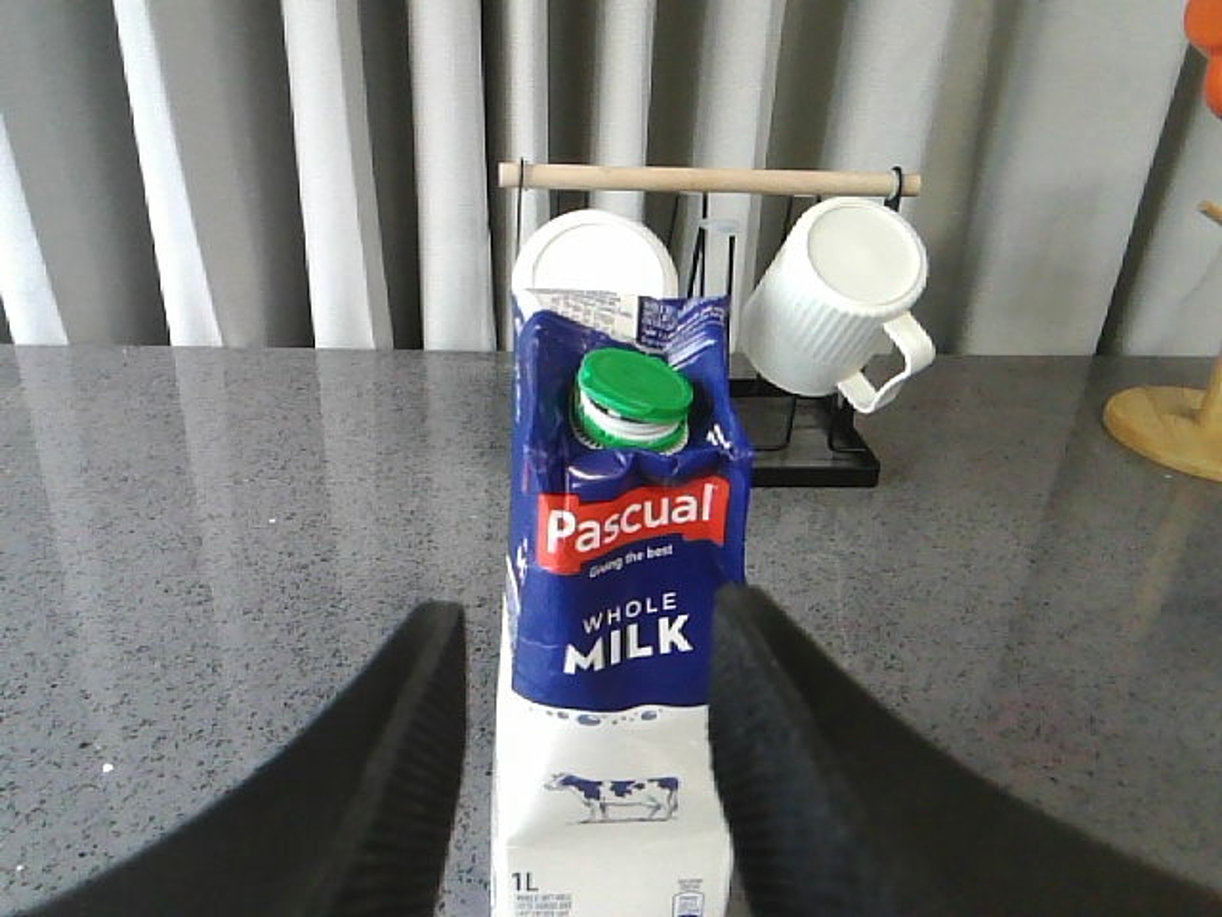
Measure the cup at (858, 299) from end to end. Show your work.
Real span ≈ 11.6 cm
Edges: (800, 394), (906, 222)
Span in the image = √((906 - 800)² + (394 - 222)²) = 202 px
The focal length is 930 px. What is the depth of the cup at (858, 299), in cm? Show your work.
Distance = focal length × real span / span in the image = 930 × 11.6 / 202 = 53.4 cm
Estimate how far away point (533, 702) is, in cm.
24.7
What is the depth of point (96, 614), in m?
0.434
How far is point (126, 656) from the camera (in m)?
0.411
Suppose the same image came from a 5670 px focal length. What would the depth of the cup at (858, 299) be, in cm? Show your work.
Distance = focal length × real span / span in the image = 5670 × 11.6 / 202 = 325.6 cm
